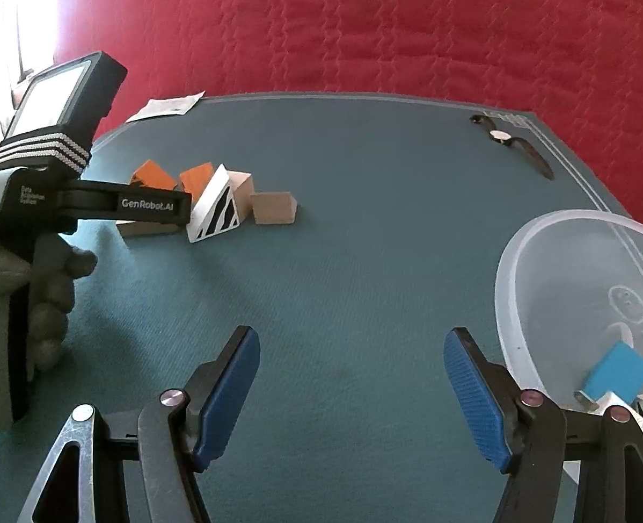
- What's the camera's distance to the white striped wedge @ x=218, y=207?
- 0.230 meters
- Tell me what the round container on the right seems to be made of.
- It seems to be made of translucent plastic.
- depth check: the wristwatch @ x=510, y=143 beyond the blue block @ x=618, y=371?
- yes
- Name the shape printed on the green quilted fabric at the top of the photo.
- The quilted fabric is red, with no printed shape evident.
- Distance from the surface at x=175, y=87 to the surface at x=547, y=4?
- 0.748 meters
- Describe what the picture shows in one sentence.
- A pair of gripper jaws with blue pads faces a dark teal surface holding a few small blocks, a watch and a translucent container, while a gloved hand holds another device on the left.
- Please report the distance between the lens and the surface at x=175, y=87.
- 0.589 meters
